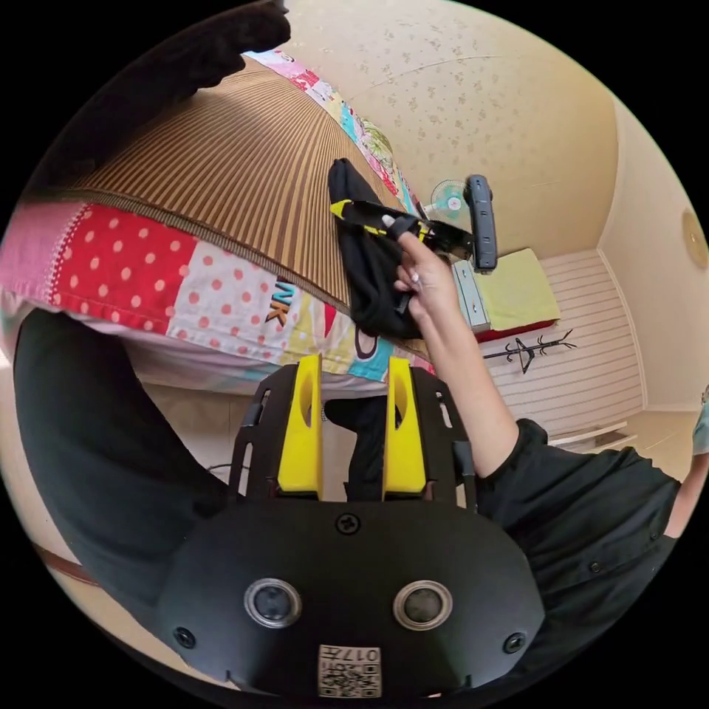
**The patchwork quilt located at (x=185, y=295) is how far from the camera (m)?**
0.129 m

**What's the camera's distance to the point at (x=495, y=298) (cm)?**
214.6 cm

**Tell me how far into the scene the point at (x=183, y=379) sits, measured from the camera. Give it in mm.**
202 mm

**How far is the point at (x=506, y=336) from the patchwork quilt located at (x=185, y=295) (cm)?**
295.0 cm

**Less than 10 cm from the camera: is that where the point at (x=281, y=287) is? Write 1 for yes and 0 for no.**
0

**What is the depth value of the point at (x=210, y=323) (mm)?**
155 mm

